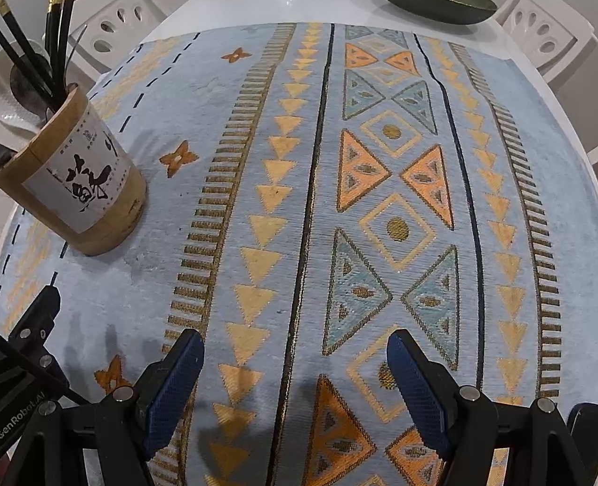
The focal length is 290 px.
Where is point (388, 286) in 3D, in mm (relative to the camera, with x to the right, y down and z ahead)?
(60, 29, 187)

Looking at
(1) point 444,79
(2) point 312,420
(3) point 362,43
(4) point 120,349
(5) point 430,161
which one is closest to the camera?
(2) point 312,420

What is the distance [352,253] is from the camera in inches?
7.78

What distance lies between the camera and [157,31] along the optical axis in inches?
17.13

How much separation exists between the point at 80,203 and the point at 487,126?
0.38 m

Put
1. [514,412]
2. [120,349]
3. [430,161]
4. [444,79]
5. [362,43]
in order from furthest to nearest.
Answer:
1. [362,43]
2. [444,79]
3. [430,161]
4. [120,349]
5. [514,412]

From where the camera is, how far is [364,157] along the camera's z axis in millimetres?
232

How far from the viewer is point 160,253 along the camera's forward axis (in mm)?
207

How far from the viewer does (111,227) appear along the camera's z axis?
0.646 feet

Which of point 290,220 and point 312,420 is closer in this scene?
point 312,420

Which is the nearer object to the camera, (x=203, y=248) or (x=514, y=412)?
(x=514, y=412)

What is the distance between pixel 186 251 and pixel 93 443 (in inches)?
6.42

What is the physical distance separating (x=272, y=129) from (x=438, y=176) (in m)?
0.15

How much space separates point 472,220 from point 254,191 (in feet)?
0.57

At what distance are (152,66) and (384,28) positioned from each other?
1.224 ft

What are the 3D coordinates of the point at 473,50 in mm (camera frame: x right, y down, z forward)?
(291, -325, 339)

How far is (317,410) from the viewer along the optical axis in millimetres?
156

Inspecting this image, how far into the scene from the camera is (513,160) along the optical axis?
0.737 feet

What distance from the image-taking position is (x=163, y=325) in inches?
7.23

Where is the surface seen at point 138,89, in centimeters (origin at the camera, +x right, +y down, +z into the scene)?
(-21.7, -21.4, 31.4)

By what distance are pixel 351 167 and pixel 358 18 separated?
0.37 metres

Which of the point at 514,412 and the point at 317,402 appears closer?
the point at 514,412

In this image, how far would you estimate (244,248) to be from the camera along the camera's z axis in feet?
0.67
